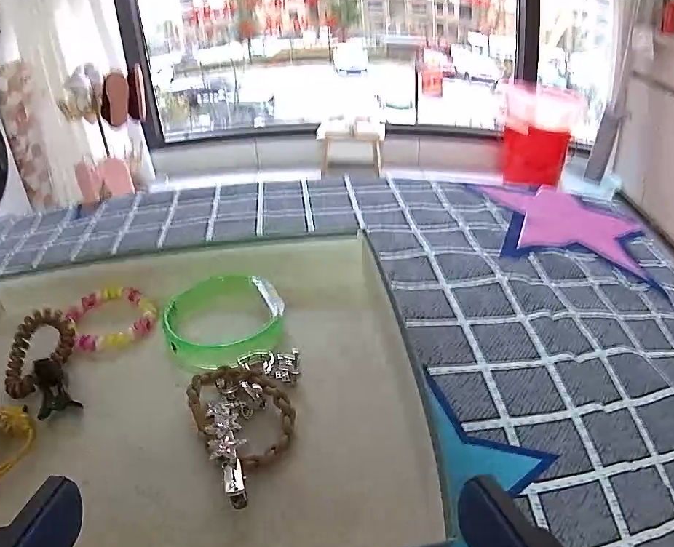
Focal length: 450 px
Depth of the surface at (19, 430) from the viewer?
1) 18.4 centimetres
2) 32.3 centimetres
1)
Which is the more distant of the surface at (159, 249) and the surface at (105, 60)?
1) the surface at (105, 60)
2) the surface at (159, 249)
1)
Measure how much further back the surface at (349, 74) is relative to the surface at (397, 367).
1) 165.2 centimetres
2) 242.8 centimetres
1)
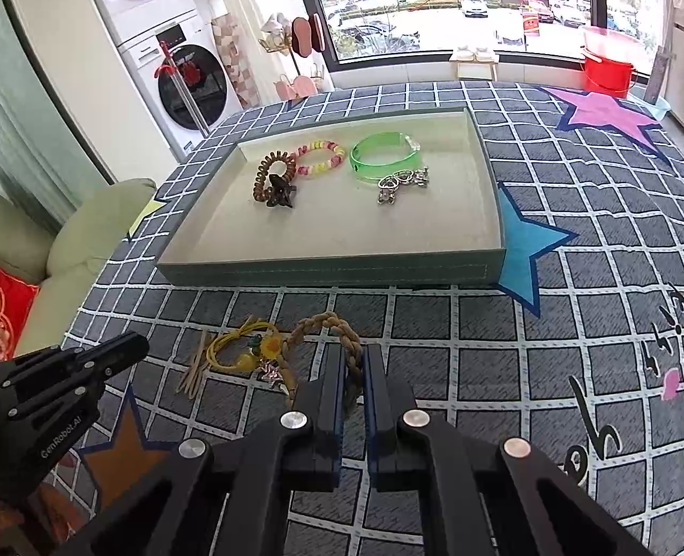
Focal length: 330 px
Depth of the surface at (468, 27) from the viewer?
1) 294.3 centimetres
2) 1276.4 centimetres
3) 612.9 centimetres
4) 141.3 centimetres
4)
Which is the more distant of the surface at (393, 43) and the surface at (233, 125)?
1) the surface at (233, 125)
2) the surface at (393, 43)
2)
Measure how much further back the surface at (86, 264) is relative to the surface at (574, 338).
1) 27.7 centimetres
2) 54.5 centimetres
3) 38.8 centimetres
3)
